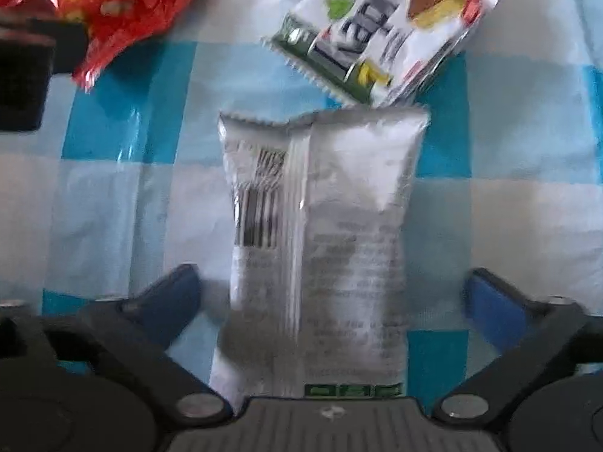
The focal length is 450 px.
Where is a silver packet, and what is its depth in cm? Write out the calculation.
Location: (321, 224)
Edge pixels: (233, 248), (403, 253)
Span in the image = √((403 - 233)² + (253 - 248)²) = 170 px
Actual span ≈ 5.1 cm
Distance from the camera = focal length × actual span / span in the image = 450 × 5.1 / 170 = 13.5 cm
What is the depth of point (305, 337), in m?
0.127
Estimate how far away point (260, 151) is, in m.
0.141
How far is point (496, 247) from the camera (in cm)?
15.1
